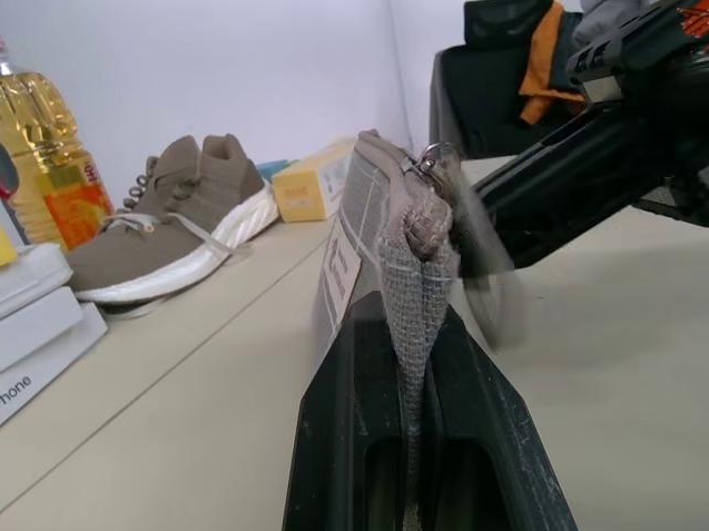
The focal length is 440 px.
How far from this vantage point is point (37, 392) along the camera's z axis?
27.6 cm

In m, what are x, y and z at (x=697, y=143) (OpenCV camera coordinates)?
(0.106, -0.038, 0.134)

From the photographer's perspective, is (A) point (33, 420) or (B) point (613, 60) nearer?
(B) point (613, 60)

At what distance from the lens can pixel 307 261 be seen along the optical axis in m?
0.392

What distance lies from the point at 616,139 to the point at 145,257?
13.69 inches

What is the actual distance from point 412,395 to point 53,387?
1.006 ft

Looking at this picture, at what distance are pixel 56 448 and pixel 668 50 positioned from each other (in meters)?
0.309

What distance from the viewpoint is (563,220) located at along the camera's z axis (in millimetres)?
147

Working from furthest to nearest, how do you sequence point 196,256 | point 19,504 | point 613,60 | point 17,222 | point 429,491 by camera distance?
point 17,222
point 196,256
point 19,504
point 613,60
point 429,491

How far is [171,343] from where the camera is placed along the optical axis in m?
0.303

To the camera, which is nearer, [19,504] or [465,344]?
[465,344]

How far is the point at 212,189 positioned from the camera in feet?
1.416

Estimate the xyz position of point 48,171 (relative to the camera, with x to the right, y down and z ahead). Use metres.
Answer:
(-0.322, -0.099, 0.456)

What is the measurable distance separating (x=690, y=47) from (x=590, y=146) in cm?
3.5

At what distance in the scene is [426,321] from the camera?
0.065m

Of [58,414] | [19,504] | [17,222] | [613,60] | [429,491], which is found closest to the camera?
[429,491]

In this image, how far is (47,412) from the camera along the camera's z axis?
258mm

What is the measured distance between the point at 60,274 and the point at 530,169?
303 mm

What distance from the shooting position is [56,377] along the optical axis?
29.3 cm

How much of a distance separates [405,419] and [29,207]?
53.7 cm

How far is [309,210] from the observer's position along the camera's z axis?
0.496 metres

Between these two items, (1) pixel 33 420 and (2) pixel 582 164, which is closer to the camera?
(2) pixel 582 164

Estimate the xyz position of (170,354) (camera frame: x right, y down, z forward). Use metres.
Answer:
(-0.122, 0.060, 0.290)
